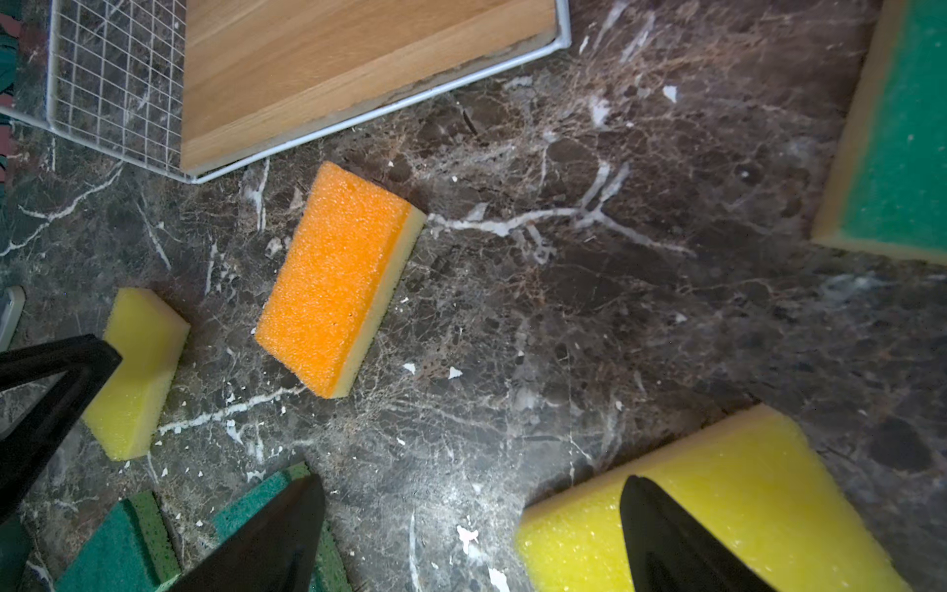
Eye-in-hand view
To touch the straddled orange sponge at <360, 227> and then the yellow sponge at <146, 331>, should the gripper travel to the right or left?
=> left
Reading the picture like a line of English text, which of the straddled orange sponge at <360, 227> or the green sponge at <126, 558> would you reach last?
=> the straddled orange sponge
Suppose the robot wants the green sponge at <126, 558> to leave its view as fast as possible. Should it rotate the camera left or right?
=> right
Which side of the photo, bottom or top, should a crop start from so that the straddled orange sponge at <360, 227> disappears before the yellow sponge at <146, 331>?
=> top
